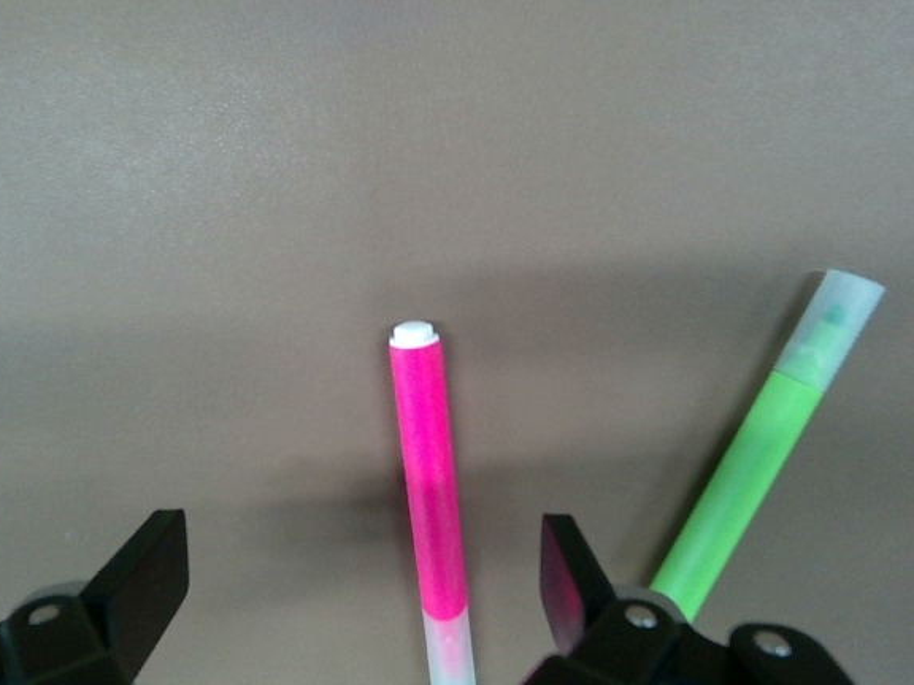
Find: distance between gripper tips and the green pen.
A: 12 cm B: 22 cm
A
